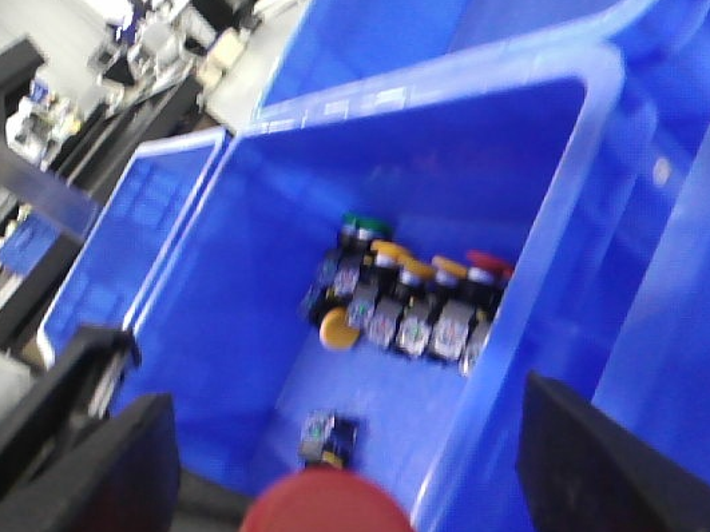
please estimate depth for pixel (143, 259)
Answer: Roughly 100.3 centimeters.
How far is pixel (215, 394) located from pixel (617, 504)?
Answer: Roughly 56.8 centimeters.
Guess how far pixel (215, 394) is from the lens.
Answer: Roughly 61.9 centimeters.
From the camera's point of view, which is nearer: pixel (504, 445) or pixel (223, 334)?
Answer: Pixel (504, 445).
